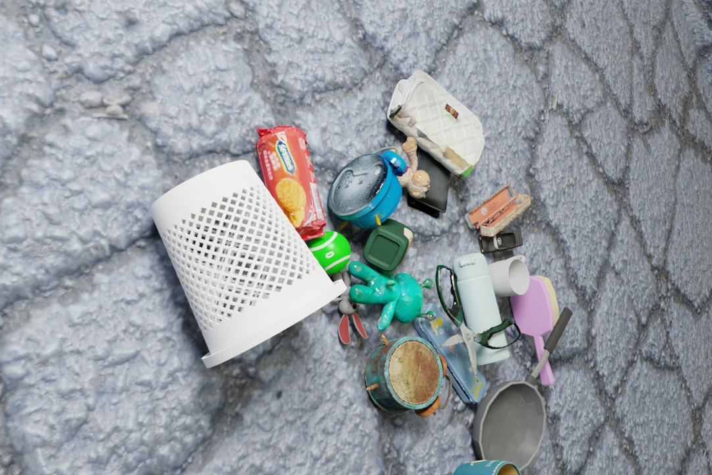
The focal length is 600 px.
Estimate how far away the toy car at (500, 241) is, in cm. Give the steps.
Edge pixels: (479, 246), (521, 236)
True size ≈ 8.8 cm
Apparent size = sqrt((521 - 479)^2 + (246 - 236)^2) = 43 px
Depth = focal length * true size / apparent size = 600 * 8.8 / 43 = 122.8 cm
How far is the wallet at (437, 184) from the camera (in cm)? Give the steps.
Edge pixels: (419, 148), (438, 217)
True size ≈ 13.6 cm
Apparent size = sqrt((438 - 419)^2 + (217 - 148)^2) = 72 px
Depth = focal length * true size / apparent size = 600 * 13.6 / 72 = 113.3 cm
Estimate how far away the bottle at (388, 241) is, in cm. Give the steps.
Edge pixels: (401, 222), (374, 267)
True size ≈ 8.6 cm
Apparent size = sqrt((401 - 374)^2 + (267 - 222)^2) = 52 px
Depth = focal length * true size / apparent size = 600 * 8.6 / 52 = 99.2 cm
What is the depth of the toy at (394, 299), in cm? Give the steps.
Edge pixels: (350, 287), (431, 287)
True size ≈ 13.3 cm
Apparent size = 431 - 350 = 81 px
Depth = focal length * true size / apparent size = 600 * 13.3 / 81 = 98.5 cm
